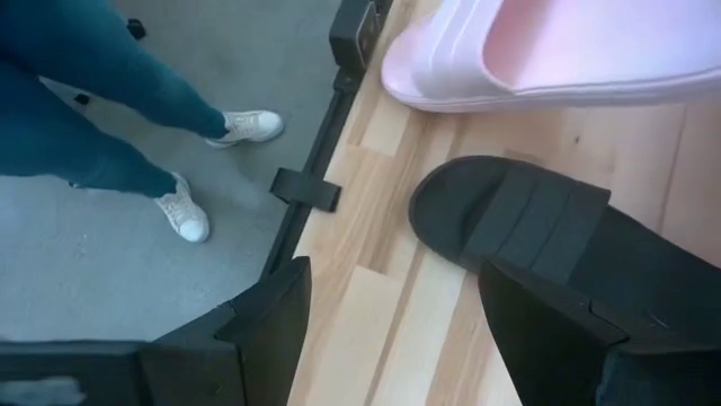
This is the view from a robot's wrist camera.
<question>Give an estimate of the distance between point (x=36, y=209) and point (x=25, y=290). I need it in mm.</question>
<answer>303</answer>
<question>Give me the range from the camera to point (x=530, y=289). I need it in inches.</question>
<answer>3.2</answer>
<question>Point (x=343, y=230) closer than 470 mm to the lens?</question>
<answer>Yes.</answer>
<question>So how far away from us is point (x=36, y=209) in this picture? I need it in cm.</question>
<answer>139.0</answer>
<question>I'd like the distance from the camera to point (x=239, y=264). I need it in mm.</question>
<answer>1258</answer>
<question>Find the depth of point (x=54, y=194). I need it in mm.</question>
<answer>1394</answer>
